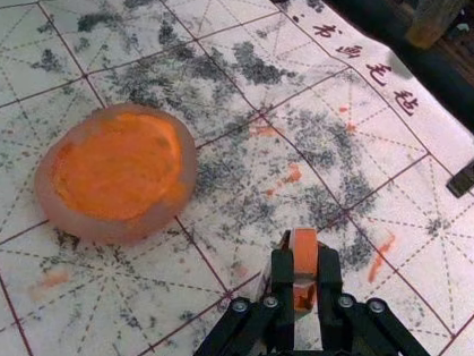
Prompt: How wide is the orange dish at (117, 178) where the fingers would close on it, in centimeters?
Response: 10.1 cm.

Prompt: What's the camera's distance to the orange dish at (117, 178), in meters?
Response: 0.280 m.

